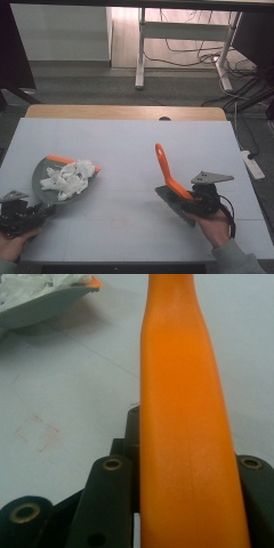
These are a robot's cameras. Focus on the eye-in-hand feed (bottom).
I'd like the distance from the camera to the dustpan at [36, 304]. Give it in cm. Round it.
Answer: 28cm
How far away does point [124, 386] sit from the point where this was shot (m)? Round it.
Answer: 0.23m
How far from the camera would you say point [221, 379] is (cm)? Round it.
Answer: 21cm
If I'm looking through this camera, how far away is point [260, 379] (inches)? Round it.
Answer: 8in
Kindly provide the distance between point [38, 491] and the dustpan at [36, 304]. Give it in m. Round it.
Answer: 0.21m
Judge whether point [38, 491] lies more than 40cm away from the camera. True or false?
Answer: False
